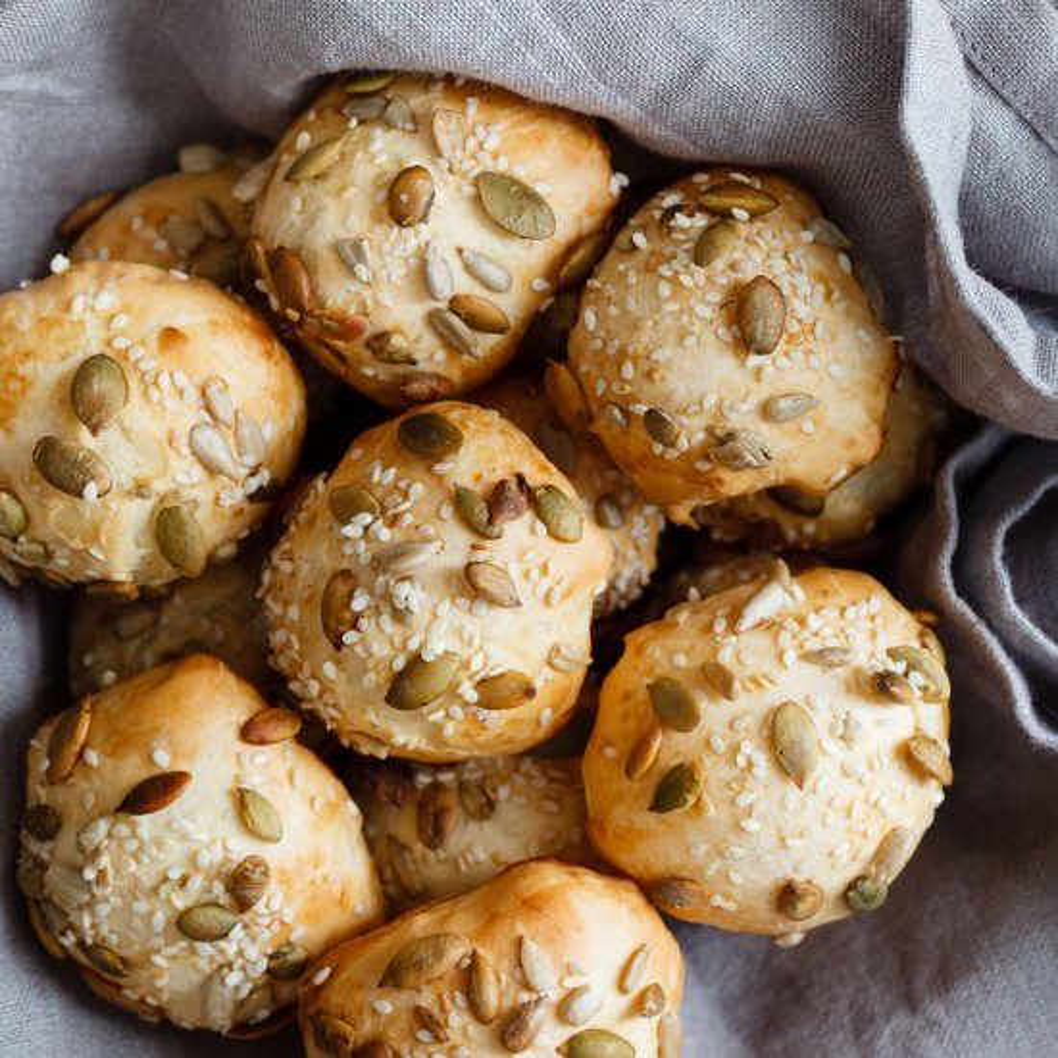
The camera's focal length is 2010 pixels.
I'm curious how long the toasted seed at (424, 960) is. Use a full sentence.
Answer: A ruler laid along the toasted seed at (424, 960) would read about 15mm.
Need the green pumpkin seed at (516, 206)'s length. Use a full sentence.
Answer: The real-world length of the green pumpkin seed at (516, 206) comes to approximately 15mm.
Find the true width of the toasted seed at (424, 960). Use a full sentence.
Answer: For the toasted seed at (424, 960), the width is 7mm.
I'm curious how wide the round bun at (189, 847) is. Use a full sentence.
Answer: The estimated width of the round bun at (189, 847) is 58mm.
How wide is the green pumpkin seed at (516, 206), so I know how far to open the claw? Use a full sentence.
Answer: Width-wise, the green pumpkin seed at (516, 206) comes in at 8mm.
